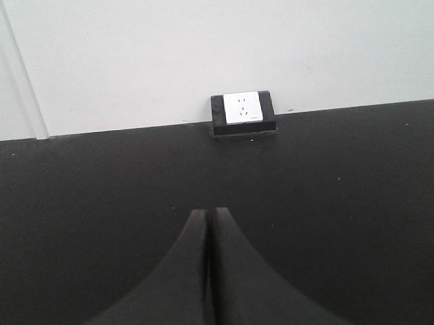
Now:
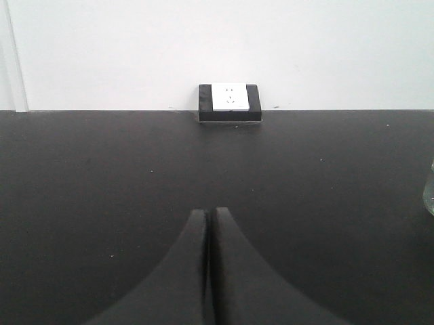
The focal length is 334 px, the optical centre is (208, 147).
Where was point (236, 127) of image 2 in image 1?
[251, 141]
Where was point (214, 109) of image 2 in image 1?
[228, 123]
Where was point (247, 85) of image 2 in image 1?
[259, 93]
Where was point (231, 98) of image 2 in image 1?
[244, 109]
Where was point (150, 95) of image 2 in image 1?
[164, 110]
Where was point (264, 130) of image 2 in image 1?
[278, 139]
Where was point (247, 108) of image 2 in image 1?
[261, 119]
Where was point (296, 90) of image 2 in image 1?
[310, 91]
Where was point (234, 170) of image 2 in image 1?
[253, 198]
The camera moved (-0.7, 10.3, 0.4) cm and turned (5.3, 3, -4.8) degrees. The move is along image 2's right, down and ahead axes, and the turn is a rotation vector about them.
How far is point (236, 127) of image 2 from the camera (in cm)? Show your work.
Same point in image 1: (251, 141)
Lens distortion: small
With the camera's turn undone = (251, 141) rotated by (-5.3, -3, 4.8) degrees = (232, 175)
Disparity in y = 175 - 127 = 48 px
Pixels from centre = 175 - 147 = 28 px
Depth = (focal length × move down - pixels from centre × move ahead) / disparity = (334 × 10.3 - 28 × 0.4) / 48 = (3440.2 - 11.2) / 48 = 3429 / 48 = 71.4 cm
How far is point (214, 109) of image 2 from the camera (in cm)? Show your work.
Same point in image 1: (228, 123)
Lens distortion: small
With the camera's turn undone = (228, 123) rotated by (-5.3, -3, 4.8) degrees = (211, 155)
Disparity in y = 155 - 109 = 46 px
Pixels from centre = 155 - 147 = 8 px
Depth = (focal length × move down - pixels from centre × move ahead) / disparity = (334 × 10.3 - 8 × 0.4) / 46 = (3440.2 - 3.2) / 46 = 3437 / 46 = 74.7 cm
